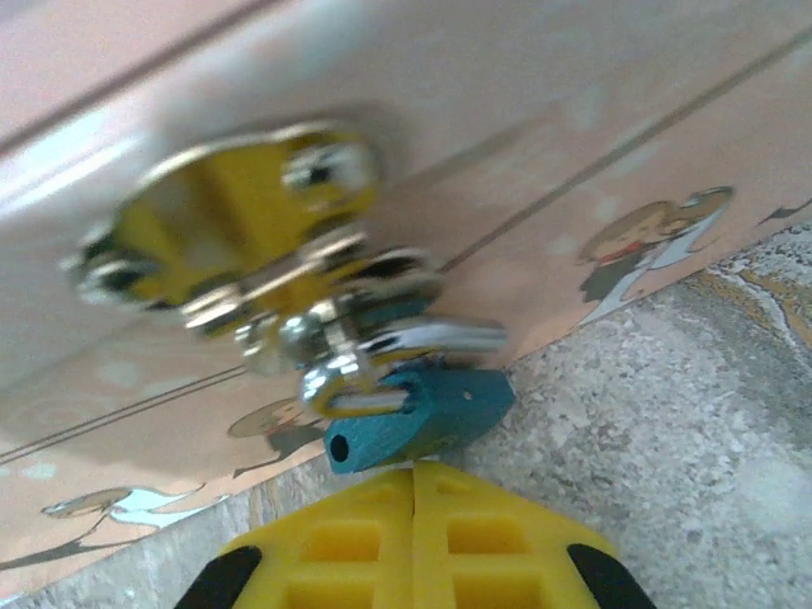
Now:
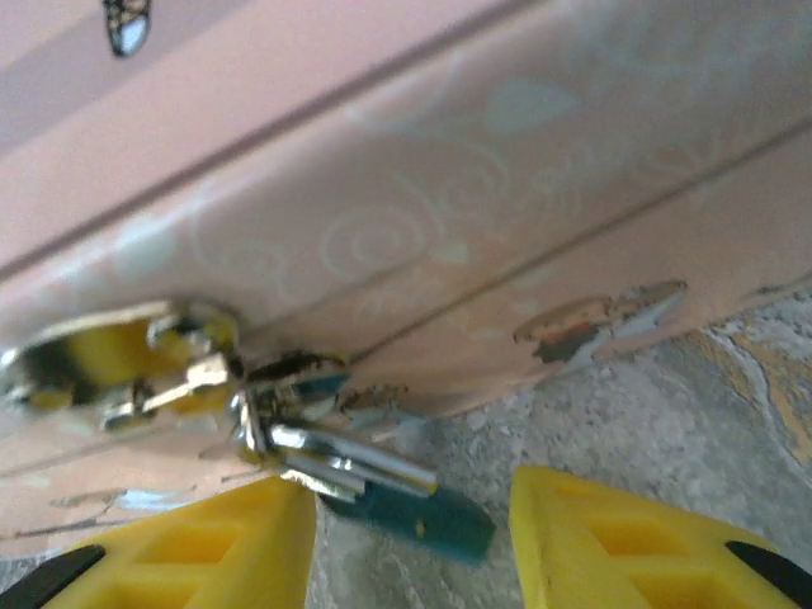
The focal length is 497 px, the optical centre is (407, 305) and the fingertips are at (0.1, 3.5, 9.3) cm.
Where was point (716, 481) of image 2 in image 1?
[757, 410]
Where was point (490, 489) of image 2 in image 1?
[533, 459]
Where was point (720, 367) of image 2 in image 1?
[736, 303]
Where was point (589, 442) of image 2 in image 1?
[626, 394]
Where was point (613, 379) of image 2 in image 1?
[637, 330]
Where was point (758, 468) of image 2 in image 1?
[792, 392]
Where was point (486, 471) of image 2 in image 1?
[526, 441]
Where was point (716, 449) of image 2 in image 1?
[750, 381]
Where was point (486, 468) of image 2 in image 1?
[525, 439]
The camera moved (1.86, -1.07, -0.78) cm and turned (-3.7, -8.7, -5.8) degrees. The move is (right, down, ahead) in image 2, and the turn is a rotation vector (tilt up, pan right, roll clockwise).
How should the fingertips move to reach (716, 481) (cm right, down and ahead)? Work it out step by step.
Same point in image 1: (757, 410)
Lens distortion: small
Corrected for the turn = (757, 410) rotated by (3.7, 8.7, 5.8) degrees = (865, 431)
Parallax in x = 865 - 716 = 149 px
Pixels from centre = 865 - 407 = 458 px
Depth = (focal length × move right - pixels from centre × move ahead) / parallax = (497 × 1.86 - 458 × (-0.78)) / 149 = (924.42 - (-357.24)) / 149 = 1281.66 / 149 = 8.6 cm
Right of the camera = (x - centre x) × depth / focal length = (716 - 407) × 8.6 / 497 = 5.3 cm
Down from the camera = (y - centre y) × depth / focal length = (481 - 305) × 8.6 / 497 = 3.0 cm
Offset = (right, down, depth) - fingertips = (5.3, 3.0, 8.6) - (0.1, 3.5, 9.3) = (5.2, -0.5, -0.7) cm
Is that point where the fingertips would close? no
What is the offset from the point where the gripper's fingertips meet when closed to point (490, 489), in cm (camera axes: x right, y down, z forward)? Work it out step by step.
Same point in image 1: (533, 459)
Lens distortion: small
Corrected for the turn = (533, 459) rotated by (3.7, 8.7, 5.8) degrees = (598, 447)
Parallax in x = 598 - 490 = 108 px
Pixels from centre = 598 - 407 = 191 px
Depth = (focal length × move right - pixels from centre × move ahead) / parallax = (497 × 1.86 - 191 × (-0.78)) / 108 = (924.42 - (-148.98)) / 108 = 1073.4 / 108 = 9.9 cm
Right of the camera = (x - centre x) × depth / focal length = (490 - 407) × 9.9 / 497 = 1.7 cm
Down from the camera = (y - centre y) × depth / focal length = (489 - 305) × 9.9 / 497 = 3.7 cm
Offset = (right, down, depth) - fingertips = (1.7, 3.7, 9.9) - (0.1, 3.5, 9.3) = (1.6, 0.2, 0.6) cm
Is that point where the fingertips would close? yes
